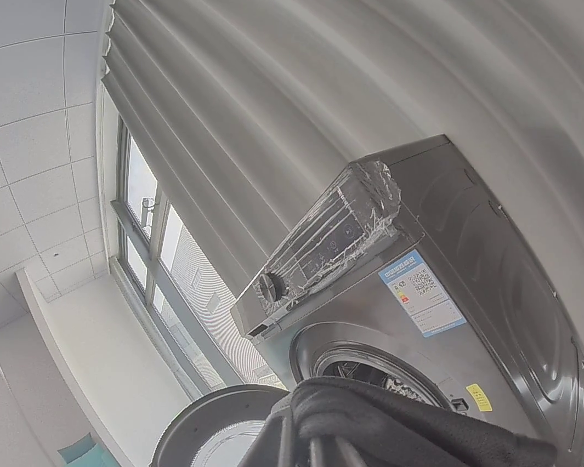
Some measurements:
1. Taking the surface at x=438, y=36 as the reference, how far behind it is the surface at x=112, y=32 in depth in centimetres? Digits only.
97.5
2. Taking the surface at x=400, y=245 as the reference, how far behind it is the surface at x=349, y=63 in depth in centimetres? Digits only.
40.0
3. Taking the surface at x=507, y=409 as the reference, how far behind it is the surface at x=475, y=89 in depth in centimetres? Digits only.
29.0
4. What's the depth to the surface at x=228, y=273 in centimetres? Digits only.
144.3
5. distance from the surface at x=507, y=409 to the surface at x=112, y=32 in centimetres? Digits only.
253.4
6. Can you estimate how far the surface at x=228, y=273 is from the surface at x=438, y=36 in centimetres? Digits only.
130.1
